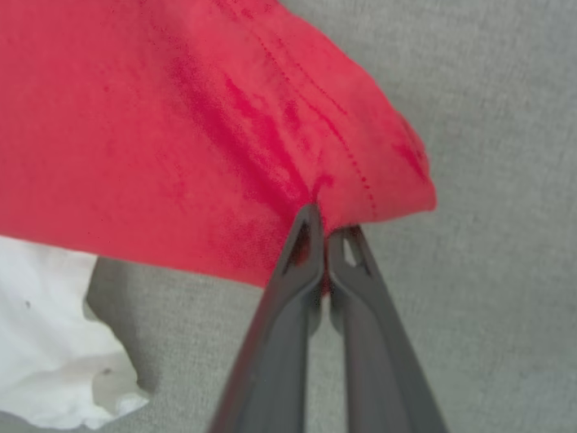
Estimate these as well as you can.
**Question:** From where this photo was taken, how far away is the surface at (122, 293)?
**Answer:** 17.2 centimeters

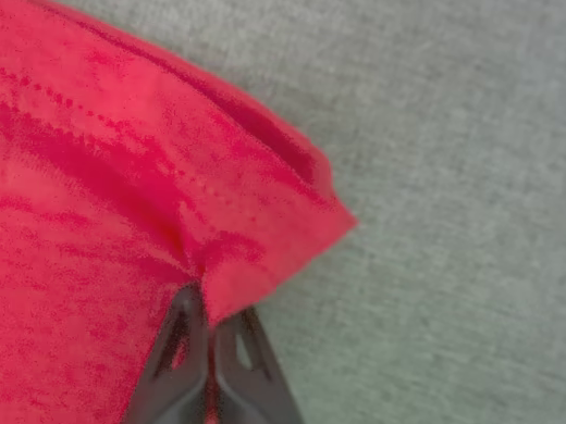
**Question:** From where this photo was taken, how far away is the surface at (117, 323)?
**Answer:** 9.5 centimeters

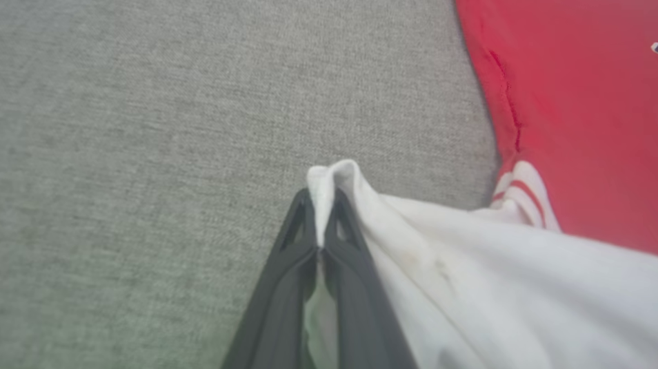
**Question:** From where this photo was taken, how far away is the surface at (282, 56)?
**Answer:** 13.4 centimeters

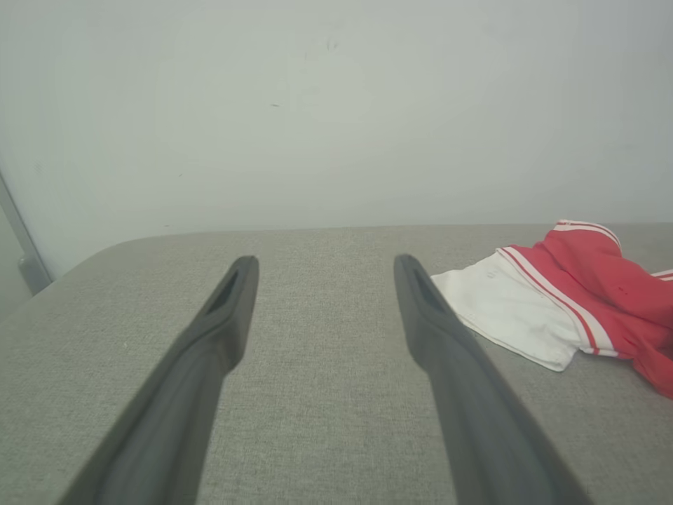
**Question:** From where this photo was taken, how far away is the surface at (488, 41)?
**Answer:** 53.9 centimeters

